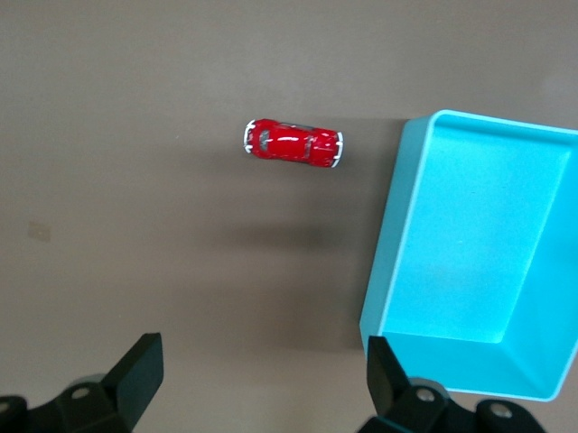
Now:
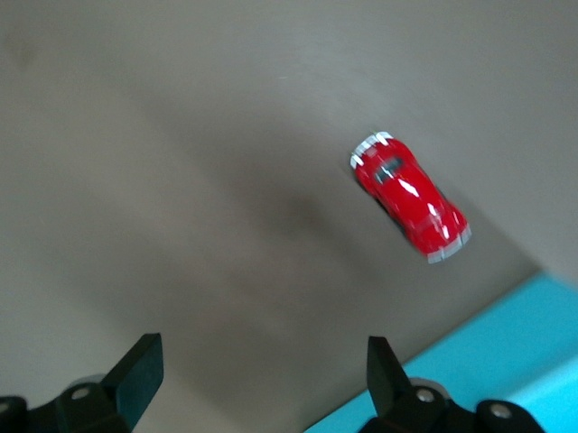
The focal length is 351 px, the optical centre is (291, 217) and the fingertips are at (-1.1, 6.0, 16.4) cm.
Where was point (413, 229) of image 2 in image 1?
[307, 158]
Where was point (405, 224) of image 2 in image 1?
[300, 159]
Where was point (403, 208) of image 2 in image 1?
[290, 152]
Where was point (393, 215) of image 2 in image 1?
[288, 159]
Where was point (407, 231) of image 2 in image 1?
[305, 161]
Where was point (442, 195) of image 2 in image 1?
[309, 127]
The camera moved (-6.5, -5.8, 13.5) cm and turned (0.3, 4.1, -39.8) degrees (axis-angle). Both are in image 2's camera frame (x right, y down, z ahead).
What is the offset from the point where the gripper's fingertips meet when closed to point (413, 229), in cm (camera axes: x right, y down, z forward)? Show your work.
Same point in image 1: (307, 158)
Lens distortion: small
Corrected for the turn = (307, 158) rotated by (-0.3, -4.1, 39.8) degrees = (317, 175)
Disparity in x = 317 - 413 = -96 px
Pixels from centre = 317 - 291 = 26 px
Depth = (focal length * move right - pixels from centre * move ahead) / disparity = (351 * (-6.5) - 26 * 13.5) / (-96) = (-2281.5 - 351) / (-96) = -2632.5 / (-96) = 27.4 cm
Right of the camera = (x - centre x) * depth / focal length = (413 - 291) * 27.4 / 351 = 9.5 cm
Down from the camera = (y - centre y) * depth / focal length = (229 - 217) * 27.4 / 351 = 0.9 cm
Offset = (right, down, depth) - fingertips = (9.5, 0.9, 27.4) - (-1.1, 6.0, 16.4) = (10.6, -5.1, 11.0) cm
Between the fingers? no
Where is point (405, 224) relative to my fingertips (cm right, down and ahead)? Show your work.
Same point in image 1: (300, 159)
Lens distortion: small
Corrected for the turn = (300, 159) rotated by (-0.3, -4.1, 39.8) degrees = (311, 172)
Disparity in x = 311 - 405 = -94 px
Pixels from centre = 311 - 291 = 20 px
Depth = (focal length * move right - pixels from centre * move ahead) / disparity = (351 * (-6.5) - 20 * 13.5) / (-94) = (-2281.5 - 270) / (-94) = -2551.5 / (-94) = 27.1 cm
Right of the camera = (x - centre x) * depth / focal length = (405 - 291) * 27.1 / 351 = 8.8 cm
Down from the camera = (y - centre y) * depth / focal length = (224 - 217) * 27.1 / 351 = 0.5 cm
Offset = (right, down, depth) - fingertips = (8.8, 0.5, 27.1) - (-1.1, 6.0, 16.4) = (9.9, -5.5, 10.7) cm
Between the fingers? no
